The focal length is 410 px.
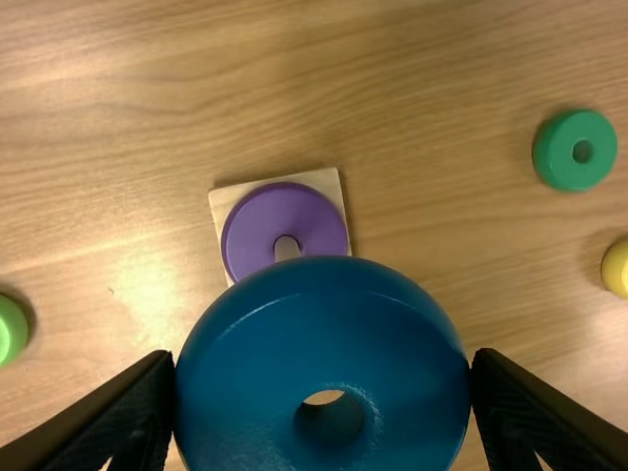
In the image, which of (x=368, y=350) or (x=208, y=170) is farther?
(x=208, y=170)

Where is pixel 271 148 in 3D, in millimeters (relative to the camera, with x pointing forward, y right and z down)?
(275, -28, -58)

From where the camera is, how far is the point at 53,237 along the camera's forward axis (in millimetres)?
268

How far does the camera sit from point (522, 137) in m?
0.296

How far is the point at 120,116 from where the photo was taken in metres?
0.259

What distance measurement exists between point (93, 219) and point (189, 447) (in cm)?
22.5

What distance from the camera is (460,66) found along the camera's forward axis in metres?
0.281

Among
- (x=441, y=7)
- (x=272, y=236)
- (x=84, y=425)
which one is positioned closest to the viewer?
(x=84, y=425)

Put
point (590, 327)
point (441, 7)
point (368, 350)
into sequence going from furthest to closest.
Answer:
point (590, 327), point (441, 7), point (368, 350)

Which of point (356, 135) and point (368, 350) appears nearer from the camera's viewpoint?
point (368, 350)

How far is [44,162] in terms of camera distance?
0.259 m

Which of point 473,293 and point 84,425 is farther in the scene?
point 473,293

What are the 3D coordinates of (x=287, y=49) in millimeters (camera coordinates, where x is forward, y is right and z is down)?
(265, -17, -120)

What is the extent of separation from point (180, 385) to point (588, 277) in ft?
1.134

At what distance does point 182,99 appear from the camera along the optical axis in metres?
0.262

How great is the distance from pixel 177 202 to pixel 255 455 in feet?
0.700

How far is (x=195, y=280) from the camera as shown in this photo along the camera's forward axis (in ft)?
0.935

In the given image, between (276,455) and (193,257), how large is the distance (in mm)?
210

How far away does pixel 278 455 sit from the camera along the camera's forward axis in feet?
0.289

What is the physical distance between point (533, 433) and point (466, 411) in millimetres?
28

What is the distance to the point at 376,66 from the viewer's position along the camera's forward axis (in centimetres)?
27.4

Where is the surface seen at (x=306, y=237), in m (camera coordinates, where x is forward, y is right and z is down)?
(0.252, -0.004, 0.001)

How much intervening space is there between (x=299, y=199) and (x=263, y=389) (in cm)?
17.0
